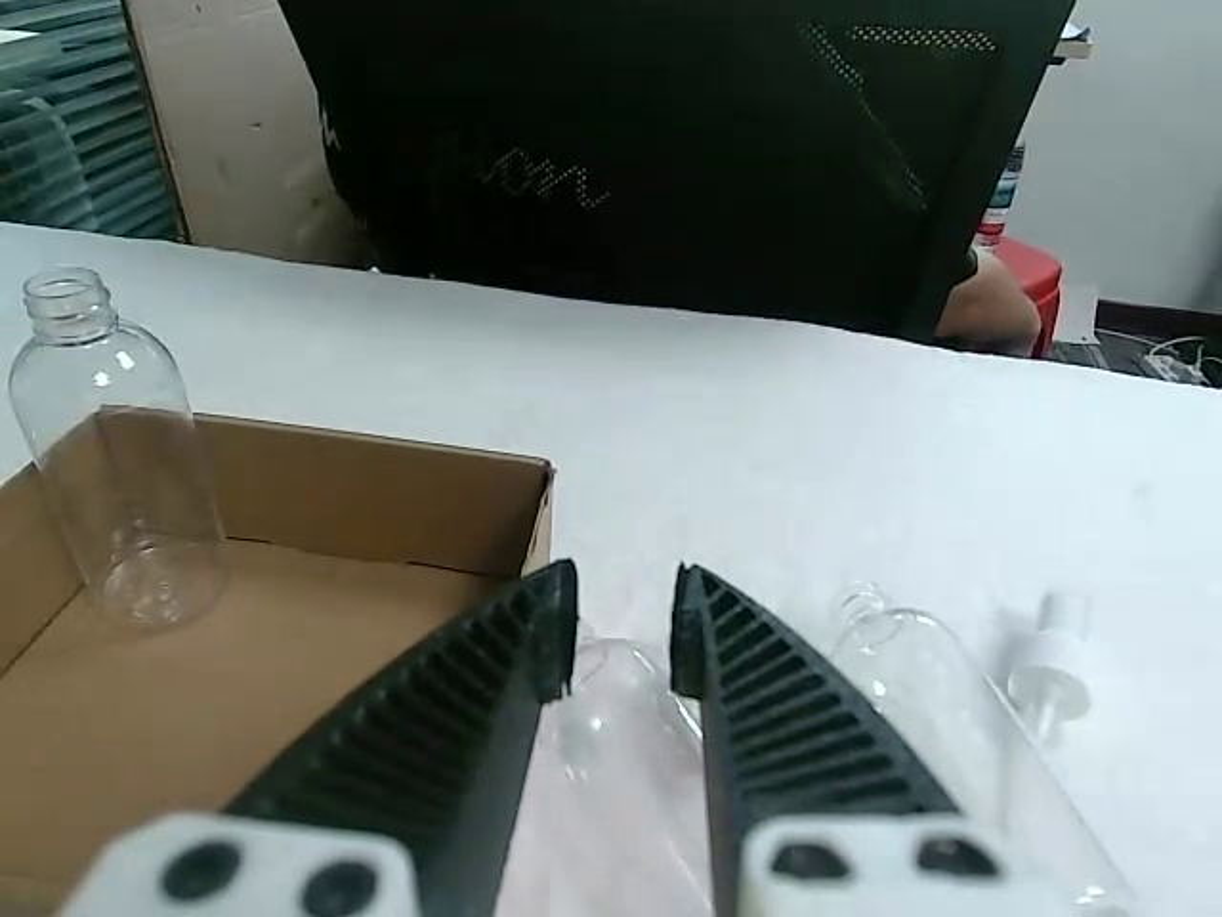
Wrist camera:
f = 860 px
- Okay, and how long is the bottle at column 96, row 383 (cm)?
= 10.9
- I'd like to know which is nearer the camera: the cardboard box at column 367, row 539 or the bottle at column 96, row 383.
= bottle
